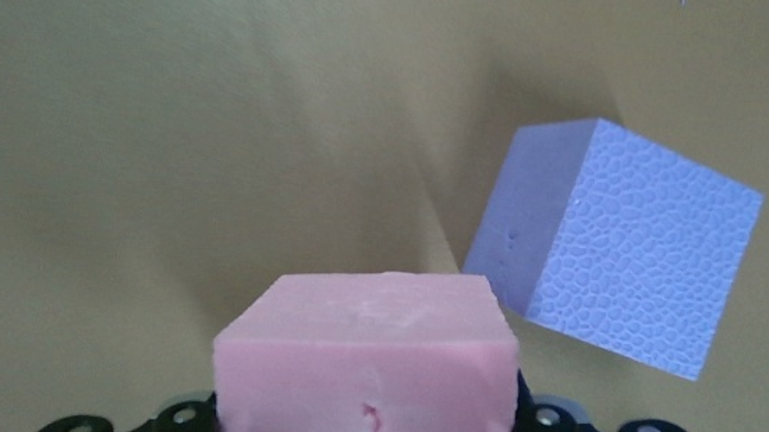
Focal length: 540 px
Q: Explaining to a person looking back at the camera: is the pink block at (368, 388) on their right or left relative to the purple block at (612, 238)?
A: right
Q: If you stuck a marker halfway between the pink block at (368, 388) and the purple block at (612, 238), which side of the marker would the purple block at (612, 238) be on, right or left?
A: right
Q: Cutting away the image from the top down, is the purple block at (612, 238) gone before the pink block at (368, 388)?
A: yes
